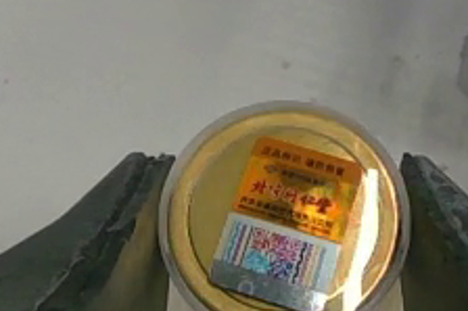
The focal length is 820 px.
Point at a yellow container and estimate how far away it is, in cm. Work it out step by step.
Location: (283, 203)
Edges: (164, 252), (404, 252)
Span in the image = 404 − 164 = 240 px
Physical span ≈ 3.7 cm
Depth = focal length × physical span / span in the image = 820 × 3.7 / 240 = 12.6 cm
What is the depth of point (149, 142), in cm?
26.2
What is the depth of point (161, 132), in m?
0.265
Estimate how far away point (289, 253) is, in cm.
12.5
